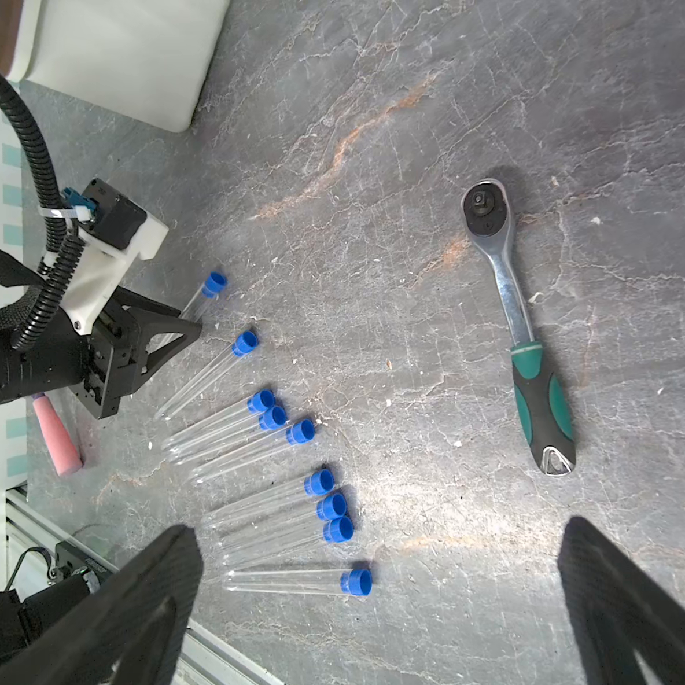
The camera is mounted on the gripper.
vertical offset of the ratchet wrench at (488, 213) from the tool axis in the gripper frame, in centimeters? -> 4.8 up
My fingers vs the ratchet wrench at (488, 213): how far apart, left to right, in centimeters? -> 6.1 right
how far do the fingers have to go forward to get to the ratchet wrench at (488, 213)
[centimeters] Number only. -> 15.8
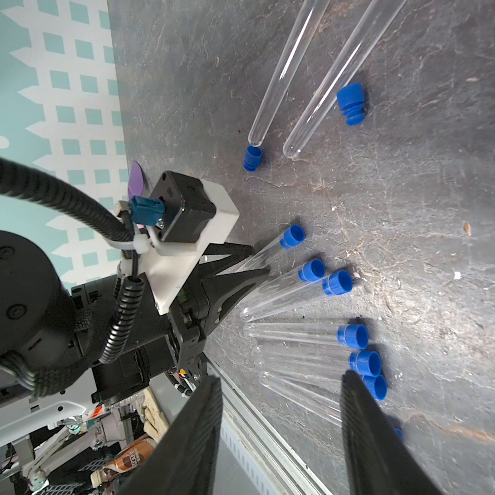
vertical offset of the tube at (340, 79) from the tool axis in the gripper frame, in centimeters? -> 9.4 up
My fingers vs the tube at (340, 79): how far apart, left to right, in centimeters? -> 4.0 right
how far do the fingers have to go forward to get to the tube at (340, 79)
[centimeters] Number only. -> 14.7
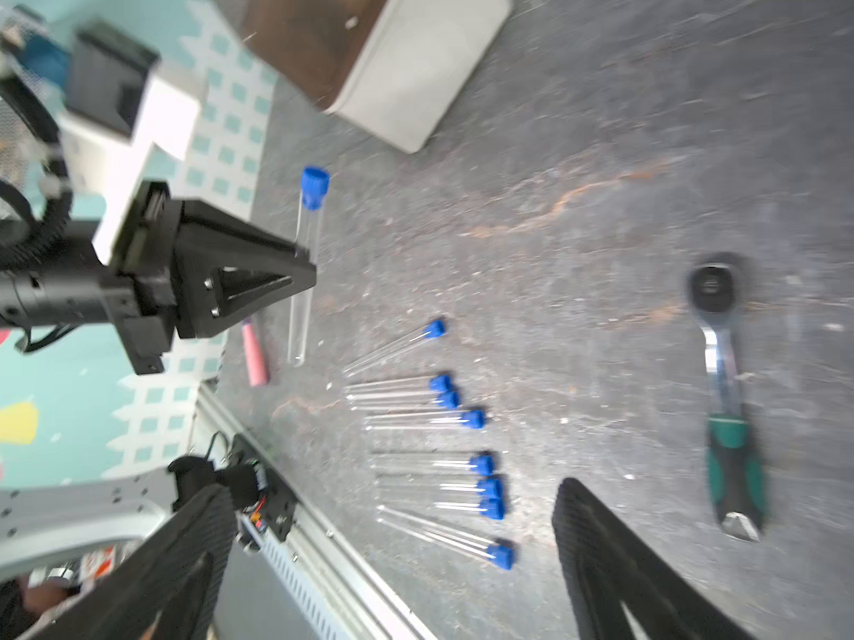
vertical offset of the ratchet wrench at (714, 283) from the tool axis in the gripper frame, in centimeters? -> 0.1 up
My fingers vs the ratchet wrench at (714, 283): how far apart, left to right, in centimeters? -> 20.4 right
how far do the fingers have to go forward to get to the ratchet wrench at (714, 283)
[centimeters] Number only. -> 14.9
